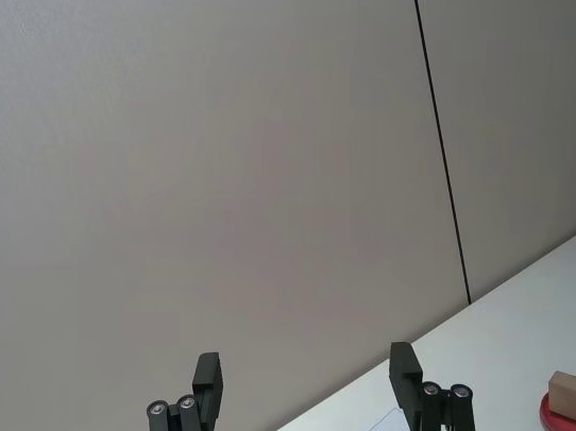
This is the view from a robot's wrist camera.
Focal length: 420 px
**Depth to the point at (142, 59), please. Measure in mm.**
About 316 mm.

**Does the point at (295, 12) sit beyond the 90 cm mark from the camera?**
no

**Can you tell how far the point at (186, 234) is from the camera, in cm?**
Its depth is about 34.7 cm.

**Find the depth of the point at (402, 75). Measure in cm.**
That's 42.9 cm.

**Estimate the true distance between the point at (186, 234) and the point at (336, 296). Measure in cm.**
16.8 cm

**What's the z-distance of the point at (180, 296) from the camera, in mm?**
Estimated at 351 mm.

